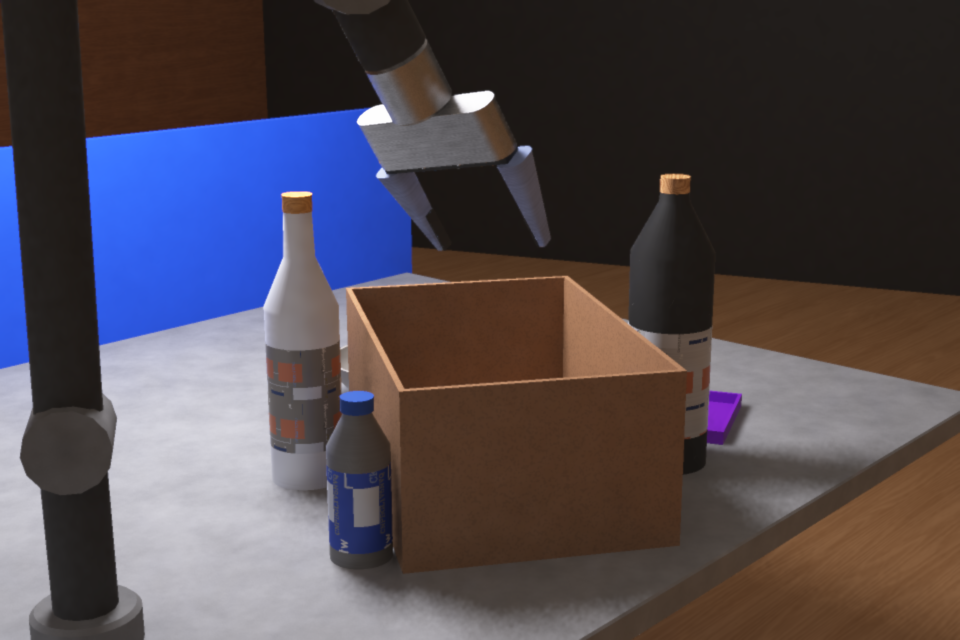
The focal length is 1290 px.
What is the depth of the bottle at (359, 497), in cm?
115.9
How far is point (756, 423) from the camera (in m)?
1.52
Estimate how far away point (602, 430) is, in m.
1.15
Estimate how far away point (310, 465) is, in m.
1.32
